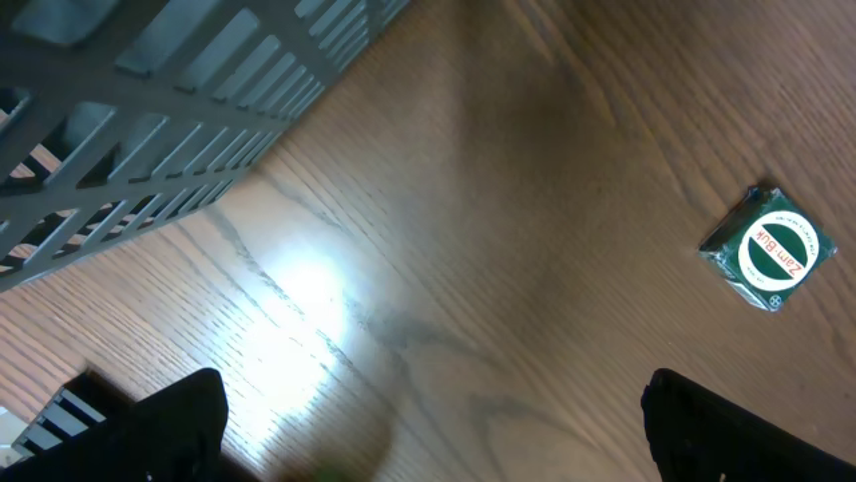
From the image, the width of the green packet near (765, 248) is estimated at 7cm.
